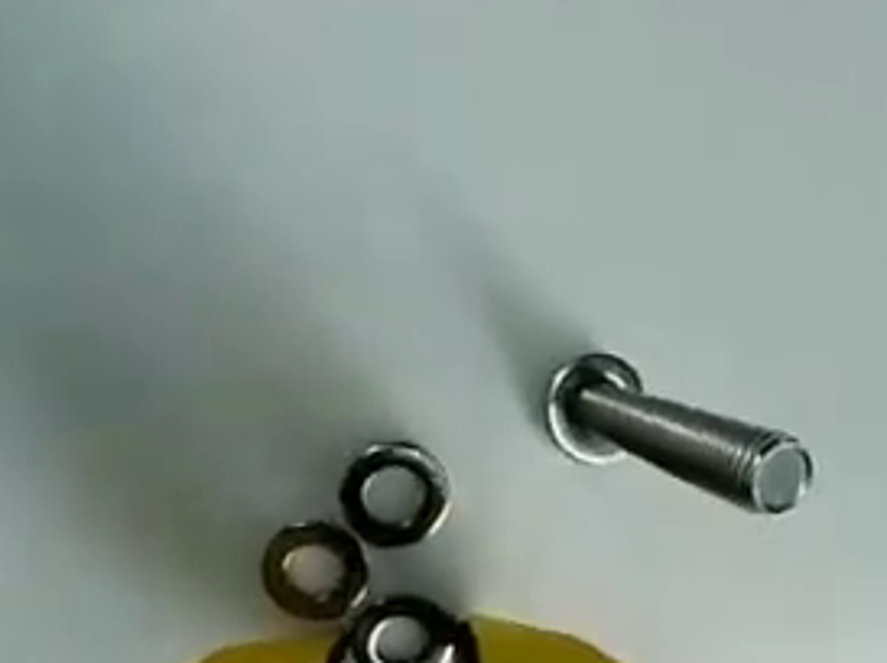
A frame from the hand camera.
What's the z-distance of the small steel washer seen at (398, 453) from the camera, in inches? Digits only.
4.7
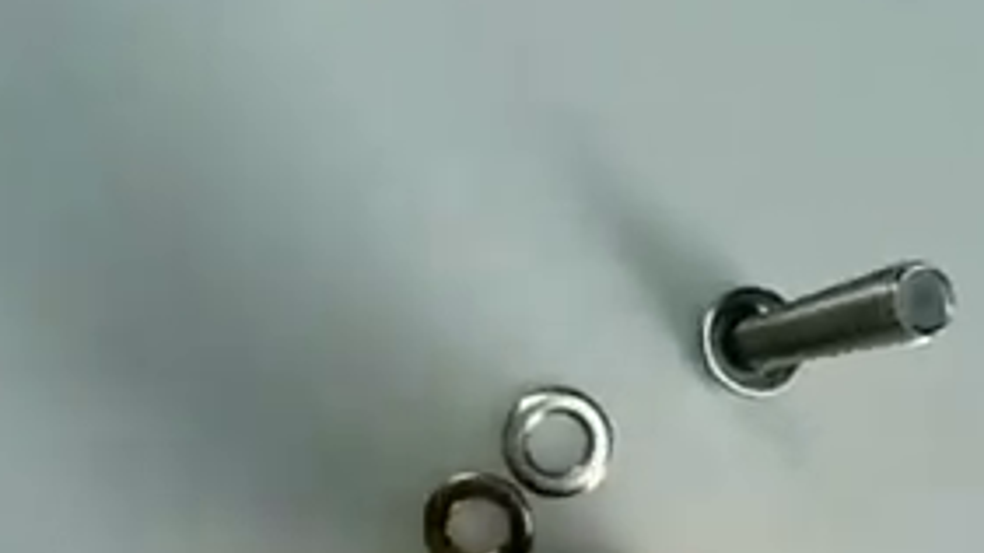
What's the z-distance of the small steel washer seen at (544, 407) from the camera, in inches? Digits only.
5.1
